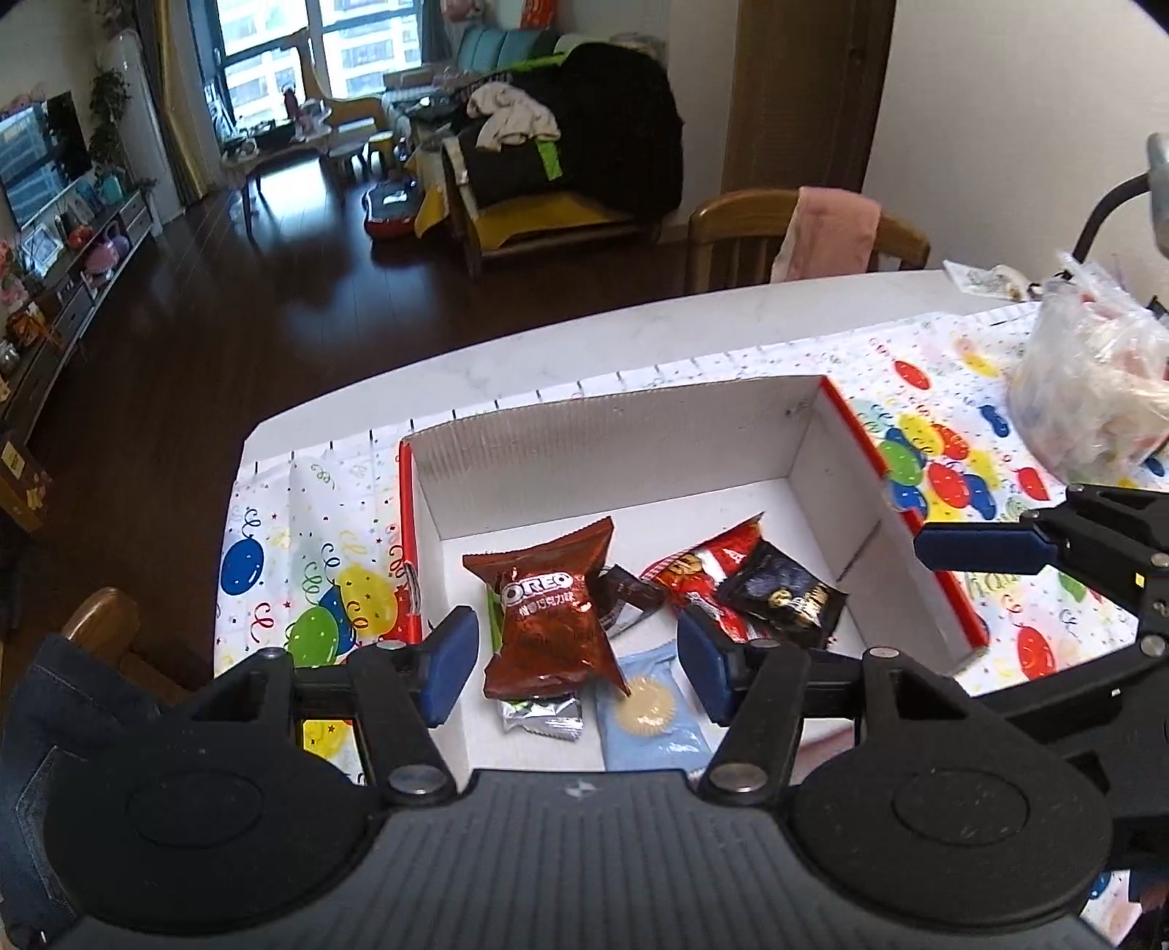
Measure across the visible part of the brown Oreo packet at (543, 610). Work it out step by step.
Physical size ~ 8.4 cm
Endpoints: (538, 545), (551, 697)
Size in pixels = sqrt((551 - 538)**2 + (697 - 545)**2) = 153 px
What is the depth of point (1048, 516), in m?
0.13
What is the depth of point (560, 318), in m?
1.78
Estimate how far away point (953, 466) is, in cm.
42.3
